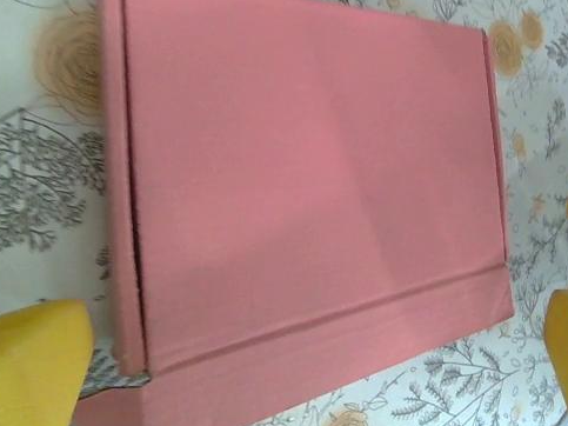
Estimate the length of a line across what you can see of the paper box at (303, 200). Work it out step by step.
Real span ≈ 15.7 cm
Edges: (292, 405), (315, 1)
Span in the image = √((315 - 292)² + (405 - 1)²) = 405 px
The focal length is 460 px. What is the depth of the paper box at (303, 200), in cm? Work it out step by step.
Distance from the camera = focal length × real span / span in the image = 460 × 15.7 / 405 = 17.8 cm
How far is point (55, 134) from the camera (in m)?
0.157
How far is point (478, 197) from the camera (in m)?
0.238
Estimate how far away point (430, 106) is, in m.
0.224
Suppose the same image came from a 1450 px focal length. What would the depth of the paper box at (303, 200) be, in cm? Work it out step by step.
Distance from the camera = focal length × real span / span in the image = 1450 × 15.7 / 405 = 56.2 cm
